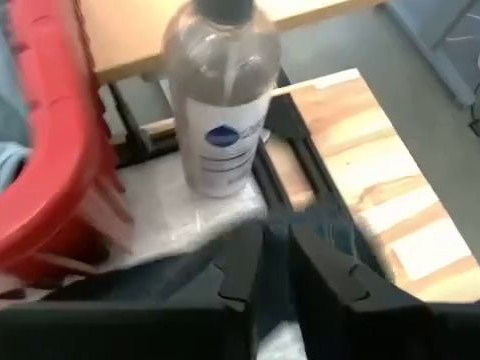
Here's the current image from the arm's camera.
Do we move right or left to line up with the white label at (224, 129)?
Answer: Left
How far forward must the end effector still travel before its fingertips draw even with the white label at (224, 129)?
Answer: 12.3 cm
